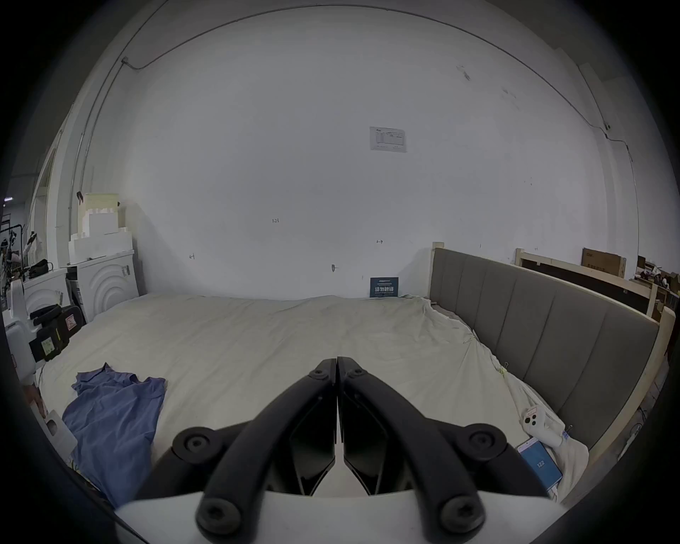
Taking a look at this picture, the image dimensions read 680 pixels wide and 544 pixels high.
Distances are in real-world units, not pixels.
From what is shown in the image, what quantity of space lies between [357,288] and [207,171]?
1.246 m

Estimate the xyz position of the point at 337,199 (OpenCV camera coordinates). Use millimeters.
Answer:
(-16, -419, 1101)

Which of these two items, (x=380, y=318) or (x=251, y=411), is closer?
(x=251, y=411)

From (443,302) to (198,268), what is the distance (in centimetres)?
151.5

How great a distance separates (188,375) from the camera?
43.5 cm

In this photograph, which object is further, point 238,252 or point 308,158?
point 238,252

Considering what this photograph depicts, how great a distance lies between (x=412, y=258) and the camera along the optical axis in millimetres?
1184

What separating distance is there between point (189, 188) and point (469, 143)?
1949 mm

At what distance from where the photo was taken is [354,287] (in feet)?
3.971

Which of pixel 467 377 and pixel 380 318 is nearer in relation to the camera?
pixel 467 377

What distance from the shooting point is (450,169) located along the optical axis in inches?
41.91

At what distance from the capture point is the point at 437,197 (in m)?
1.106

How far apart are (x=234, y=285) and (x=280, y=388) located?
0.924 metres

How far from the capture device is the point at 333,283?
1203 millimetres

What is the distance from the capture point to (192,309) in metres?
0.903

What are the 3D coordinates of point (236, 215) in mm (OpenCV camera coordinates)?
(-642, -351, 1100)

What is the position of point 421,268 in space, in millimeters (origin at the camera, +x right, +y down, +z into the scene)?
(511, -27, 1198)

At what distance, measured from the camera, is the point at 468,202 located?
1113mm

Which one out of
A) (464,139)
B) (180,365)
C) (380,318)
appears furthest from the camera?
(464,139)

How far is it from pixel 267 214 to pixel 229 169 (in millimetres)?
415

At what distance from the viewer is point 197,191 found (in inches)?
41.31

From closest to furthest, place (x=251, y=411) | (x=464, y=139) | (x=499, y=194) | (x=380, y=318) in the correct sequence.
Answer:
1. (x=251, y=411)
2. (x=380, y=318)
3. (x=464, y=139)
4. (x=499, y=194)

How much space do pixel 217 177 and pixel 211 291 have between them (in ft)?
2.478
